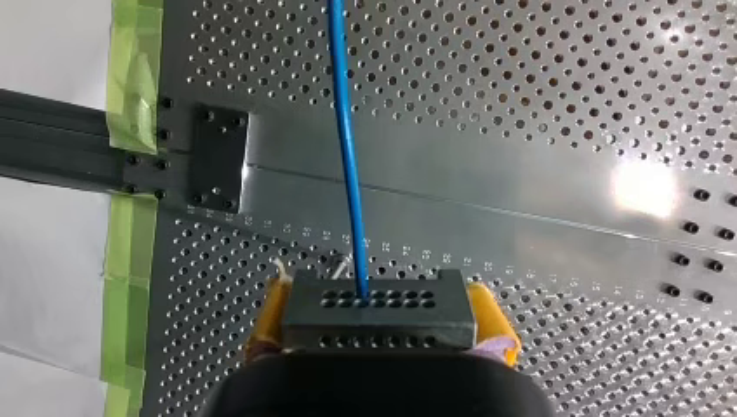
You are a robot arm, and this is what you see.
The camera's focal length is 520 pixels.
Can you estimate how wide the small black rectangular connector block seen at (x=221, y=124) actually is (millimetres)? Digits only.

54

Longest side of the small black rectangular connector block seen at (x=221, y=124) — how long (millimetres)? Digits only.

96

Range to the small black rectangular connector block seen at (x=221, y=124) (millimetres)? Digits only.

499

